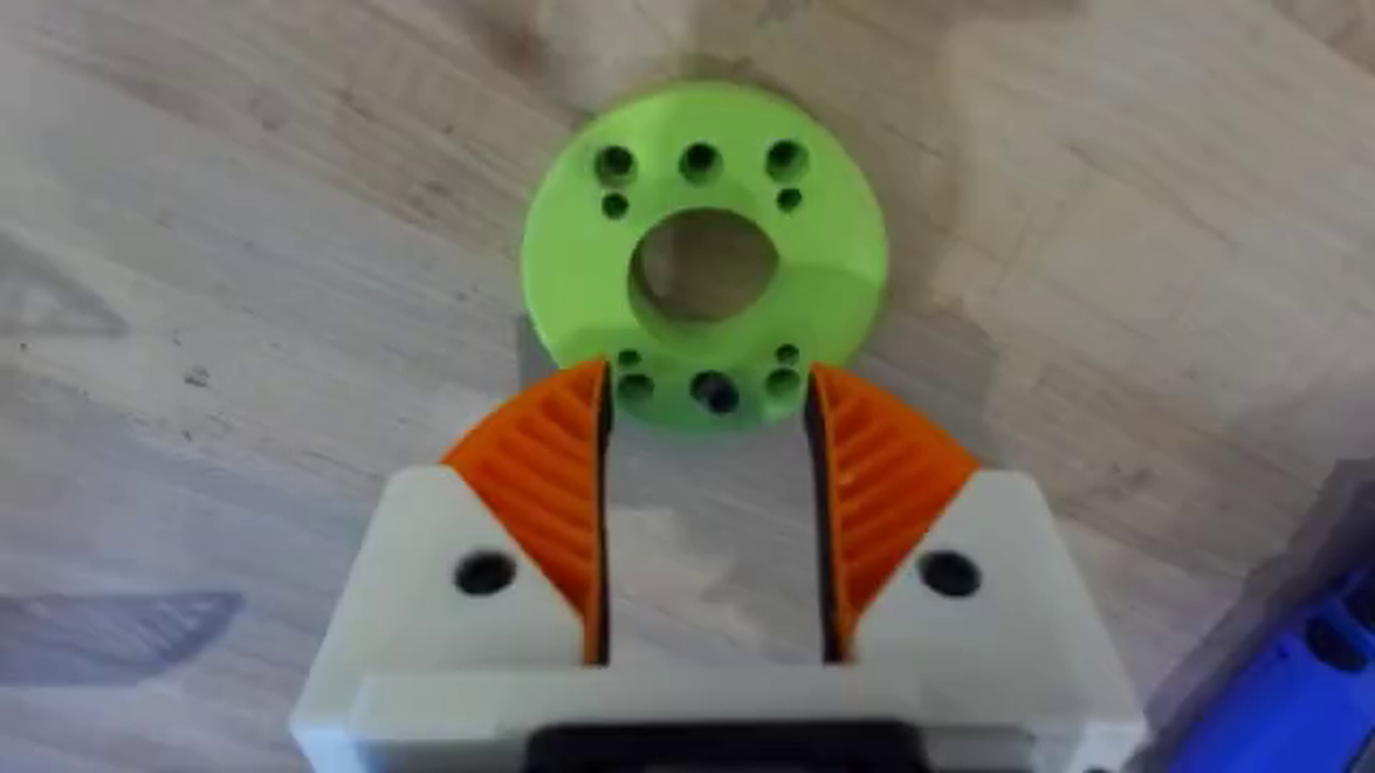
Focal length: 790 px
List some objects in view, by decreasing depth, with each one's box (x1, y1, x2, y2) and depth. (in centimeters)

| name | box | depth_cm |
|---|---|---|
| blue plastic part | [1169, 569, 1375, 773] | 25.2 |
| green ring-shaped disc | [522, 82, 887, 429] | 18.3 |

